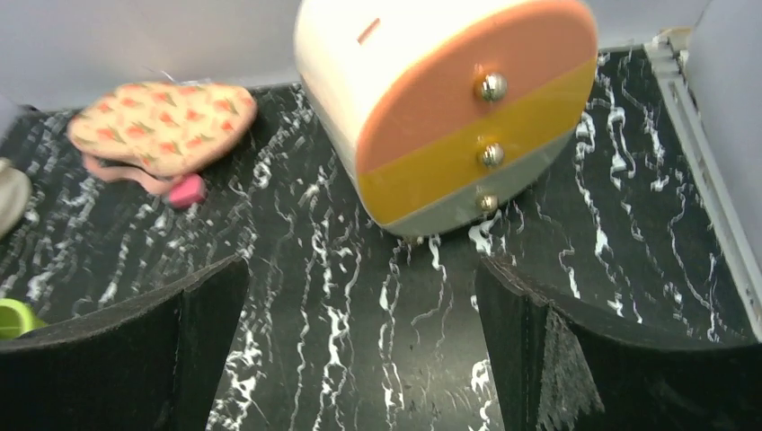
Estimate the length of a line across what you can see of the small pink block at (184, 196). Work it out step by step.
Real size ≈ 5.2 cm
Edge pixels: (174, 205), (203, 181)
Size in the image = sqrt((203 - 174)^2 + (205 - 181)^2) = 38 px
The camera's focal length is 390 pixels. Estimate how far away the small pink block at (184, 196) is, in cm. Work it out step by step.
Distance = focal length * real size / size in the image = 390 * 5.2 / 38 = 53.4 cm
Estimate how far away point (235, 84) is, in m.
0.667
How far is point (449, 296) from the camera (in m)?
0.418
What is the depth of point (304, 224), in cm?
50.0
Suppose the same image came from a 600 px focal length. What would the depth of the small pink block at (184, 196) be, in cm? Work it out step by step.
Distance = focal length * real size / size in the image = 600 * 5.2 / 38 = 82.1 cm
